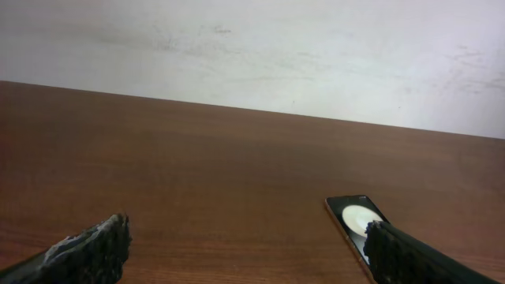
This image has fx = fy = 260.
[request] Lateral offset direction of the phone at (353, 209) relative to the TCP: left or right?
[reply] right
[request] What's the forward offset of the phone at (353, 209) from the fingertips along the tool axis, in inches? Number only.
[reply] 8.2
